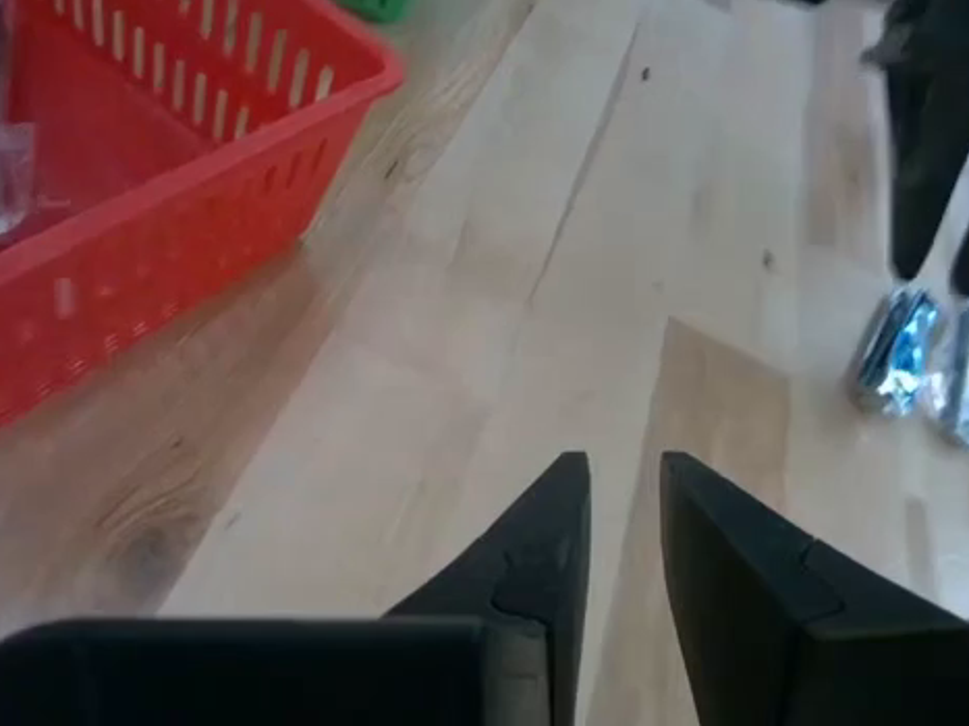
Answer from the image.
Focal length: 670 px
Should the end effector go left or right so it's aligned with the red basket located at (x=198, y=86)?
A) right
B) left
B)
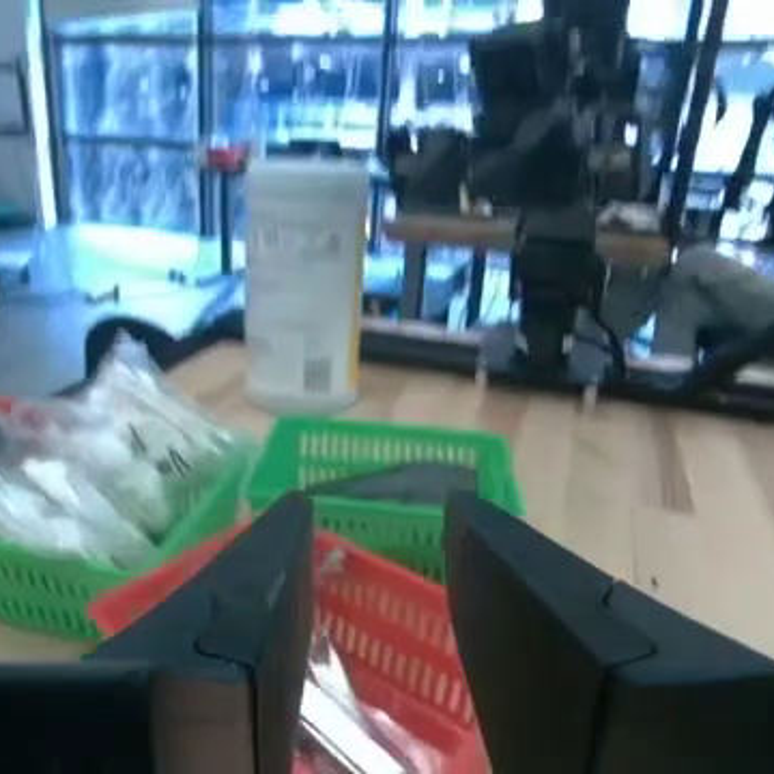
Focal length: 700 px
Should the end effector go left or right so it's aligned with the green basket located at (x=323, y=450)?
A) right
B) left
B)
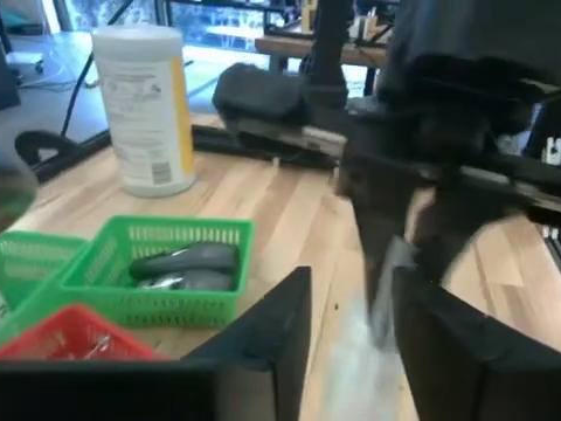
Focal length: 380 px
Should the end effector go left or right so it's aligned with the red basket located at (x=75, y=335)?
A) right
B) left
B)
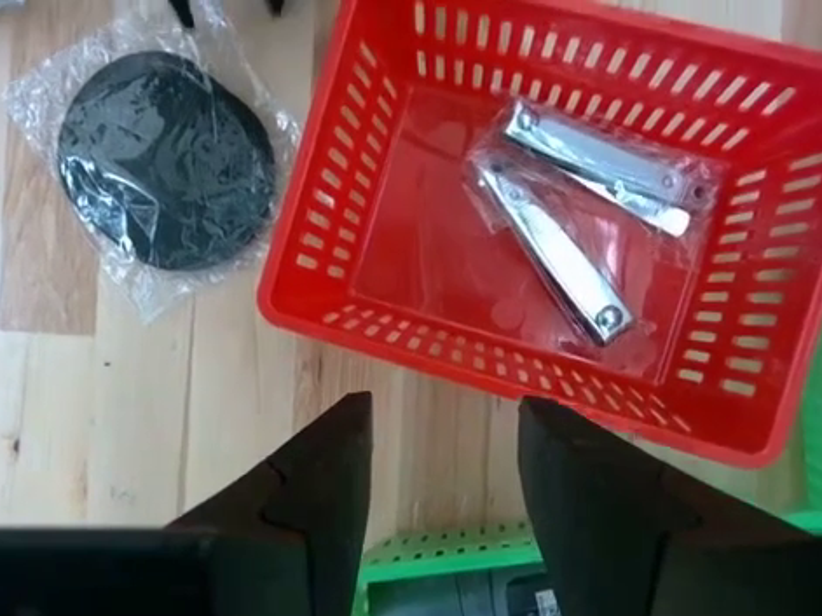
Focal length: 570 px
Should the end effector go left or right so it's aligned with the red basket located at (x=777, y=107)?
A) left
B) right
B)
